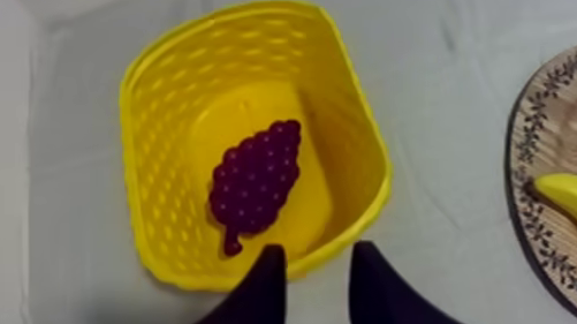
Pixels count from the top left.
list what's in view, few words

basket, toy grapes, patterned plate, yellow item, gripper fingers

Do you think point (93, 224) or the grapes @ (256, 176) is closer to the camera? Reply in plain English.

Pretty sure it's the grapes @ (256, 176).

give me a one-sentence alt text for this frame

A bunch of dark purple toy grapes lies in a yellow basket on a pale surface, beside a plate with a decorated rim.

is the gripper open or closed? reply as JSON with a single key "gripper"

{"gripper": "open"}

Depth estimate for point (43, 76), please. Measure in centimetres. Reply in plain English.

About 55.0 cm from the camera.

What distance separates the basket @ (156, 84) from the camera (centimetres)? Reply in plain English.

The depth is 40.3 cm.

